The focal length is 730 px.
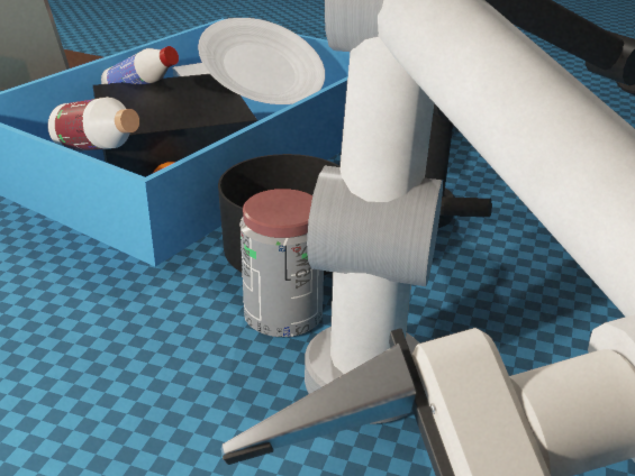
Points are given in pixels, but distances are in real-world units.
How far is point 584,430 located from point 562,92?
20.7 cm

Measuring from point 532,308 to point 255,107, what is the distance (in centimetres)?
71.6

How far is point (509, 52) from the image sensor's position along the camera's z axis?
1.528 ft

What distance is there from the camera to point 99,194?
3.033 feet

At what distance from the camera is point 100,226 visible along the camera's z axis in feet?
3.130

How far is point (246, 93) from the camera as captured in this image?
3.873 feet

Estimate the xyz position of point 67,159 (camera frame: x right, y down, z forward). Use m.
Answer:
(-0.321, -0.101, 0.932)

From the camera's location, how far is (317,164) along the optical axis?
98.3 cm

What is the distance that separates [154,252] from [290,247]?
24.7 cm

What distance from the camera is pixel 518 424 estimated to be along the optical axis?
0.316 m

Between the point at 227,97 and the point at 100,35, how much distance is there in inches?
31.28

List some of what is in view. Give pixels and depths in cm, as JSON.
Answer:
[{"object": "bottle", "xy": [142, 66], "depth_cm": 116.6}, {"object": "jar", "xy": [279, 265], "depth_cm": 74.9}]

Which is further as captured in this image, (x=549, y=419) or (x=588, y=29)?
(x=588, y=29)

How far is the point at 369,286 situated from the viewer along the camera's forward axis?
2.109ft

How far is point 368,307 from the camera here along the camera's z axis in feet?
2.147

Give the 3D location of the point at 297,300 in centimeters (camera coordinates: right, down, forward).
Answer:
(-2.2, 6.6, 77.6)
